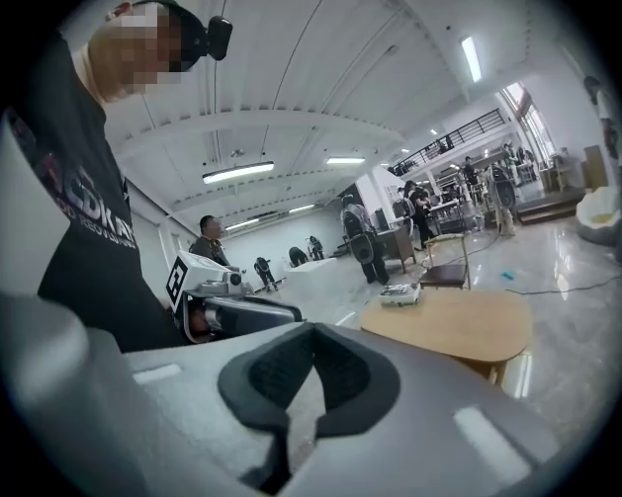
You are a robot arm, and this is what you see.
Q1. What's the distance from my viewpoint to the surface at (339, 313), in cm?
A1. About 206.0 cm

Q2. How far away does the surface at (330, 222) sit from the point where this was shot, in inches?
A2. About 209.7 in

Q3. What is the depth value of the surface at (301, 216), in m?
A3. About 5.198 m

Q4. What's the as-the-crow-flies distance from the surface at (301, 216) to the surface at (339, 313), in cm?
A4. About 383.9 cm

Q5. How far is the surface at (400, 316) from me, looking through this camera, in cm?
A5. About 78.0 cm

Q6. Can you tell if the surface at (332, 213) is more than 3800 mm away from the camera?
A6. Yes

